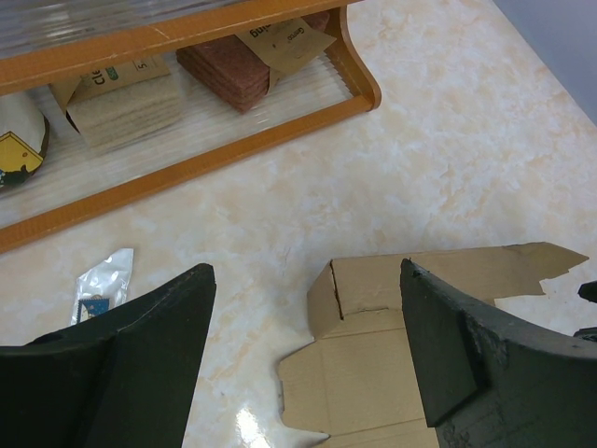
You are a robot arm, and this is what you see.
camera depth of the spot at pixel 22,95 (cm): 30.8
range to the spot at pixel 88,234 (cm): 36.0
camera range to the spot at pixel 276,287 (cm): 38.3
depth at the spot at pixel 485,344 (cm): 7.7
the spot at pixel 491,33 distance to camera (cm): 58.1
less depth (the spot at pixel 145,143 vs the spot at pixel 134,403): spot at pixel 134,403
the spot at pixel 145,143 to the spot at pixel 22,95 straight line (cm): 11.2
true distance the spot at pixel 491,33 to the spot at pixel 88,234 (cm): 64.6
